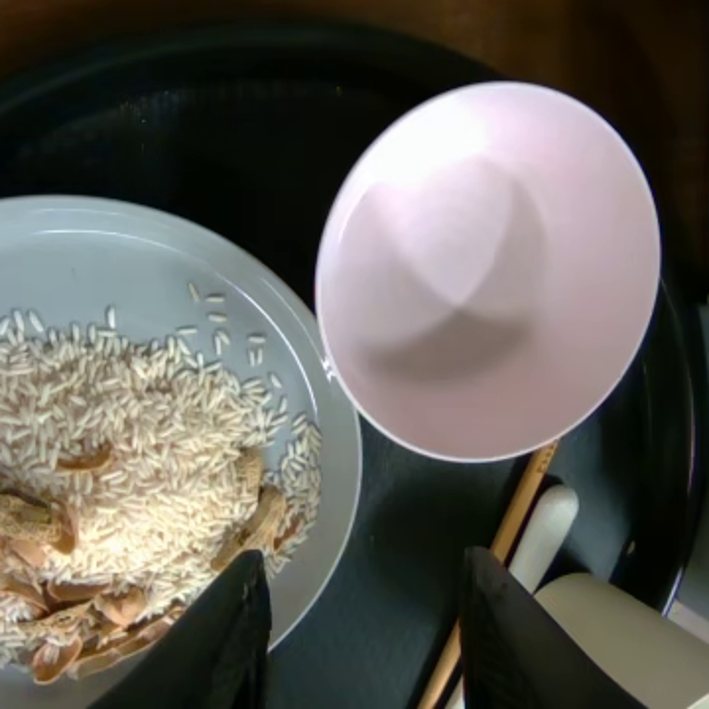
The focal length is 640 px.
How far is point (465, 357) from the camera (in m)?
0.25
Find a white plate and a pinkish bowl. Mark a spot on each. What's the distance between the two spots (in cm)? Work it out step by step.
White plate: at (64, 257), depth ~ 20.2 cm
Pinkish bowl: at (489, 264), depth ~ 24.9 cm
Difference in the image plane ~ 14.3 cm
Depth difference = 24.9 - 20.2 = 4.7 cm
Total distance = sqrt(difference in the image plane**2 + depth difference**2) = sqrt(14.3**2 + 4.7**2) = 15.1 cm
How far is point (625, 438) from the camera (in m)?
0.29
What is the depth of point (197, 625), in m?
0.07
